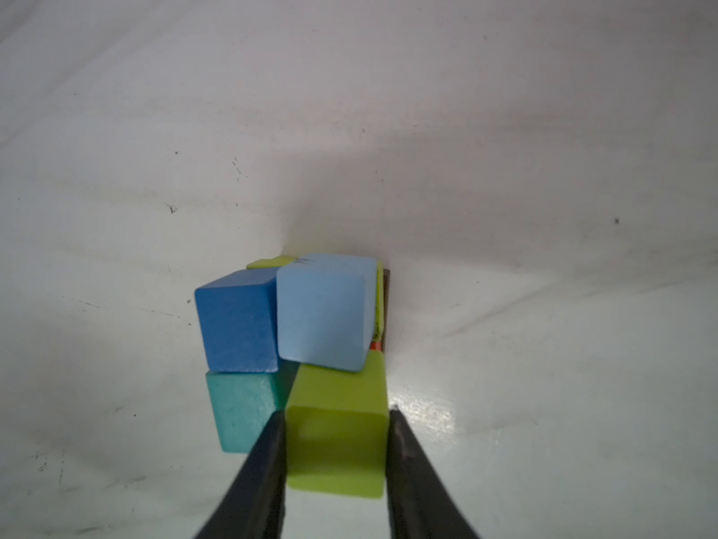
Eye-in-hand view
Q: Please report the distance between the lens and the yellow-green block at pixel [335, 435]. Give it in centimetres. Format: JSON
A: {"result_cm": 8.7}
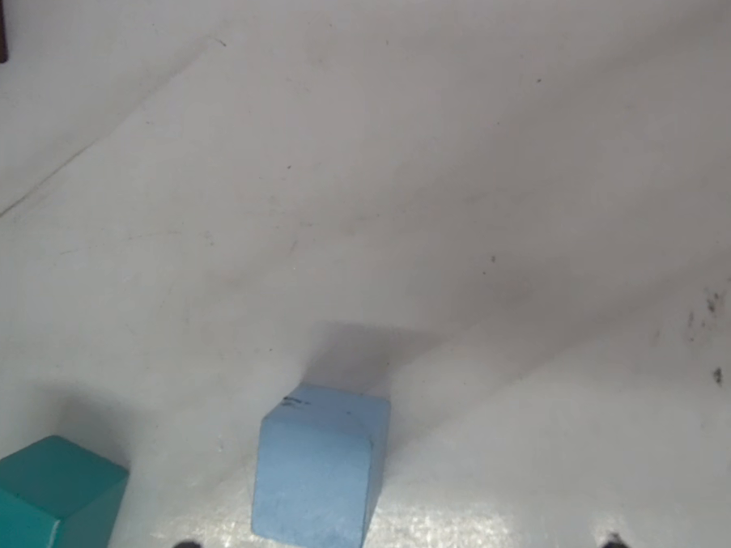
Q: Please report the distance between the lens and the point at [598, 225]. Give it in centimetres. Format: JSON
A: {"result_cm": 14.9}
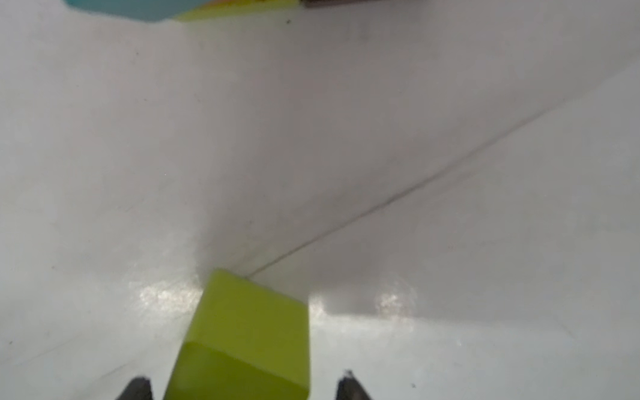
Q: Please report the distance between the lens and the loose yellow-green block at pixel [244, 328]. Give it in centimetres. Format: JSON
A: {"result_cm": 9.8}
